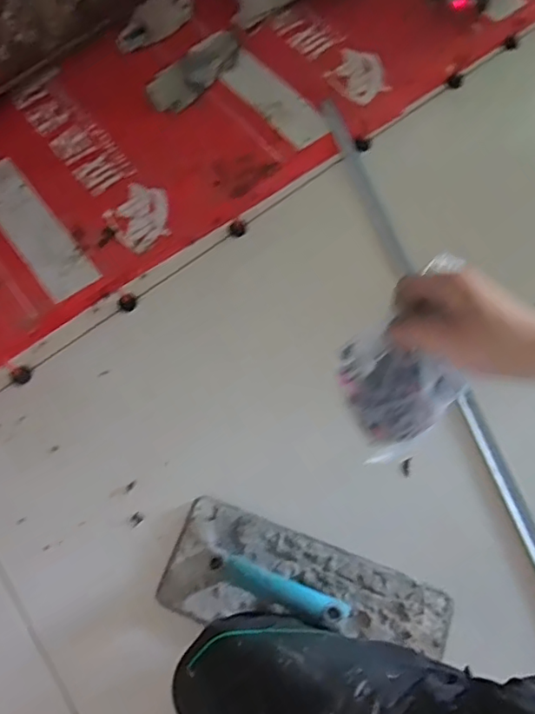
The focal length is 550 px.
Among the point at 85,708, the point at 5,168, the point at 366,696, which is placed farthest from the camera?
the point at 5,168

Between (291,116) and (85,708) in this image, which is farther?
(291,116)

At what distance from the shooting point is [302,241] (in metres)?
0.903

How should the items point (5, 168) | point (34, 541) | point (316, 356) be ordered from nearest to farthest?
point (34, 541)
point (316, 356)
point (5, 168)

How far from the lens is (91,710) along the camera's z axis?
0.660m

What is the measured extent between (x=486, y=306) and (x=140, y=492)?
54.5 cm

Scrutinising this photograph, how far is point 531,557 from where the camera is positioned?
2.256ft

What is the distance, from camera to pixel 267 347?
841 millimetres

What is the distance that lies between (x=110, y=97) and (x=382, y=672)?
3.430ft

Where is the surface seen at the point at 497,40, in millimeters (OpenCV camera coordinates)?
(438, -603, 1051)

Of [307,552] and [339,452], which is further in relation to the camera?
[339,452]

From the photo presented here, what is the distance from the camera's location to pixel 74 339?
0.845 metres

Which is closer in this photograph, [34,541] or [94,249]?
[34,541]

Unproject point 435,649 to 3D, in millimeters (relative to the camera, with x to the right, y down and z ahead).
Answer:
(198, 345, 651)

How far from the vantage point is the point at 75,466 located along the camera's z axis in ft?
2.533

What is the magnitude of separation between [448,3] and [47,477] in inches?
44.00

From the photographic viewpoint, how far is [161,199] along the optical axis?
0.940 meters

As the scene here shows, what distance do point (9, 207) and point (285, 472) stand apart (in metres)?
0.655

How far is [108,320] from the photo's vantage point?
2.804 feet

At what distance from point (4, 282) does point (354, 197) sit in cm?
58.8

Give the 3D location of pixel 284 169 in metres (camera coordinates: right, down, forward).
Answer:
(0.029, -0.319, 0.941)

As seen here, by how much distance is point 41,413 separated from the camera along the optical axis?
812 mm

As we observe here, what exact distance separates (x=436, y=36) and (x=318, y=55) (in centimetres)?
24.4
